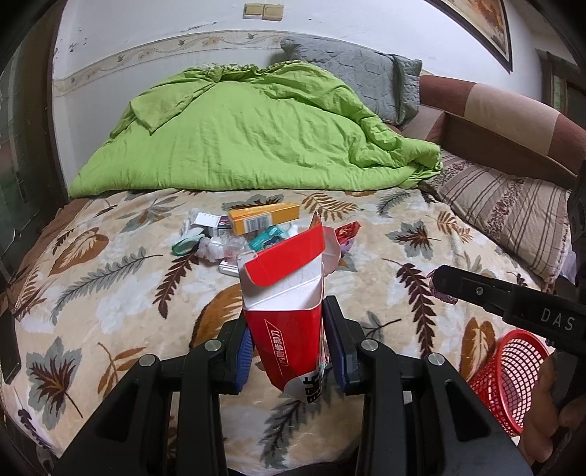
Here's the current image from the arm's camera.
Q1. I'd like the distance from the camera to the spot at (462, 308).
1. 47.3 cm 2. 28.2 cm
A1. 2

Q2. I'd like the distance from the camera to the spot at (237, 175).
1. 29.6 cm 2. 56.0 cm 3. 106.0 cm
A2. 2

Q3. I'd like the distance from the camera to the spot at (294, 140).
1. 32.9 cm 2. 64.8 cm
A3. 2

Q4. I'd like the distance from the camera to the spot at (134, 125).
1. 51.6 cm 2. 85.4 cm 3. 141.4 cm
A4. 1

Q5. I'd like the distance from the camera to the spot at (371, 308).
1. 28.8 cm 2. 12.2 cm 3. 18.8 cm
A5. 1

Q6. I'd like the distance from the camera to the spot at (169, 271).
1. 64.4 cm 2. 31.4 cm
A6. 2

